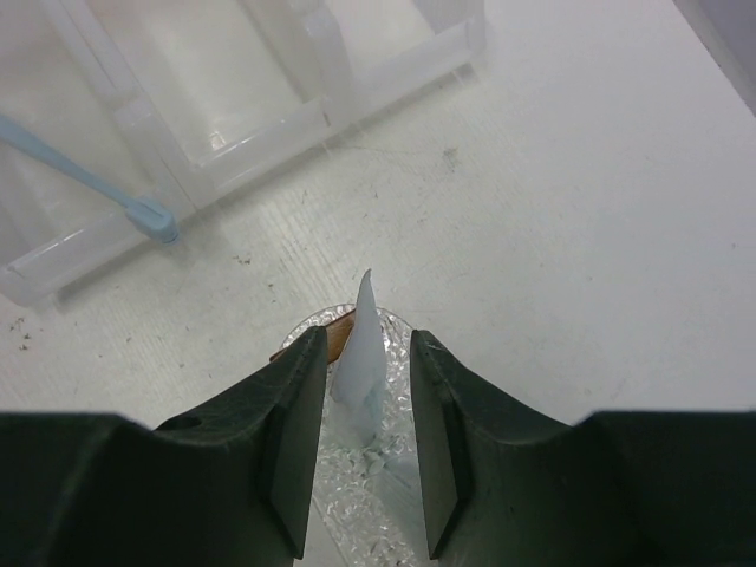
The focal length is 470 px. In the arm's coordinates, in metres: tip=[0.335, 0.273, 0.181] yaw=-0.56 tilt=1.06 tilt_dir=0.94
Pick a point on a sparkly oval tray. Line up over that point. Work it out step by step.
Sparkly oval tray: pixel (369, 502)
Spot straight below the gripper: (339, 355)
Offset right in the picture: about 0.021 m
Offset up in the picture: about -0.098 m
Picture right, in the arm's axes = (cos(yaw), sin(yaw)) = (cos(-0.56), sin(-0.56)) = (0.847, -0.531)
Picture up, in the arm's axes = (-sin(yaw), cos(yaw)) = (0.531, 0.847)
Move = offset right * picture right + offset up * picture up = 0.021 * (0.847, -0.531) + (-0.098) * (0.531, 0.847) = (-0.034, -0.094) m
Target = tip + move = (0.335, 0.273) + (-0.034, -0.094) = (0.301, 0.179) m
Length of the move = sqrt((-0.034)^2 + (-0.094)^2) = 0.100 m
Lined up before the move (within 0.02 m)? 0.100 >= 0.02, so no
